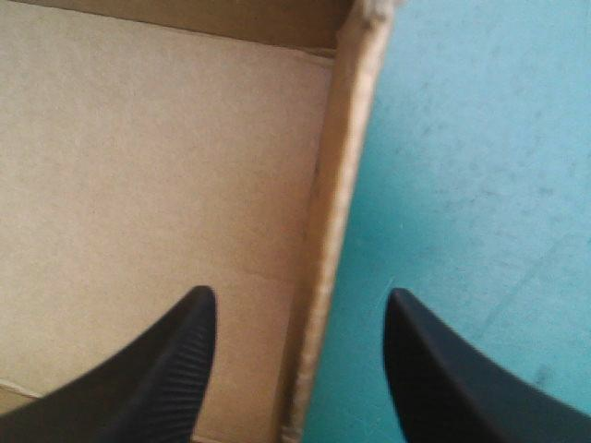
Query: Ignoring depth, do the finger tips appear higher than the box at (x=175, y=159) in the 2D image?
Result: no
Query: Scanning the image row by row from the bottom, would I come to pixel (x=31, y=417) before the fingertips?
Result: yes
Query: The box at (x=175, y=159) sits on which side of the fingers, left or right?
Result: left
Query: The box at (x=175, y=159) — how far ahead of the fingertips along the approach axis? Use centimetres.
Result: approx. 8.3 centimetres
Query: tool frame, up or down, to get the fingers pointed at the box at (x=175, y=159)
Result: up
